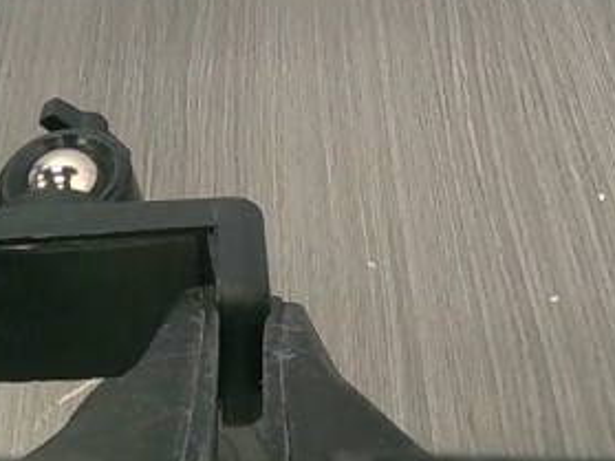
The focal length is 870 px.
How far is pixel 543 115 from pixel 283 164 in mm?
120

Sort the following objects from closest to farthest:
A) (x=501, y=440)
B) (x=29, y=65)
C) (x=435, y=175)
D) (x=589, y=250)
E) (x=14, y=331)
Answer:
(x=14, y=331) < (x=501, y=440) < (x=589, y=250) < (x=435, y=175) < (x=29, y=65)

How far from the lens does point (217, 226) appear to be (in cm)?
13.7

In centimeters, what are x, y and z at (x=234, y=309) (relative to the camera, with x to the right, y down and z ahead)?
(-1.1, 1.2, 12.9)

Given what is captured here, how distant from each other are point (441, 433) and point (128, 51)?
25.6 centimetres

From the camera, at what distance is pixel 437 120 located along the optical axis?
40.0cm

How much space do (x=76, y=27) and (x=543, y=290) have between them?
0.283 metres

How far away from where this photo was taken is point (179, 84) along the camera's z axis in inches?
16.90

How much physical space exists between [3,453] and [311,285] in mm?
136

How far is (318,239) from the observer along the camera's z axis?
14.45 inches

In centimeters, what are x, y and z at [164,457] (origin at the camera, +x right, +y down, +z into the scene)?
(-1.3, 2.1, 7.8)

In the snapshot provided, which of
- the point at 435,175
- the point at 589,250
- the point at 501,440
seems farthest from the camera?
the point at 435,175

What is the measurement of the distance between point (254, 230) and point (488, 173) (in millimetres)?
258

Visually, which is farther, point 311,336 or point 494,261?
point 494,261

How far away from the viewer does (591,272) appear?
0.347 meters

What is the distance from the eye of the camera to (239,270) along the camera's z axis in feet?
0.435

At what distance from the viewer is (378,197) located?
1.238 feet

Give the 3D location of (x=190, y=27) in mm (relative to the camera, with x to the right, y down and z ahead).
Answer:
(-62, -108, 455)

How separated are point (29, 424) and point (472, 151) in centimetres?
21.9

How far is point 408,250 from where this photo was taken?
1.182 feet

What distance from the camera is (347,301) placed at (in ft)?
1.143

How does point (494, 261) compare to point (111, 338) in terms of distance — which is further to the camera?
point (494, 261)

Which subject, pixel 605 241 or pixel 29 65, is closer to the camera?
pixel 605 241
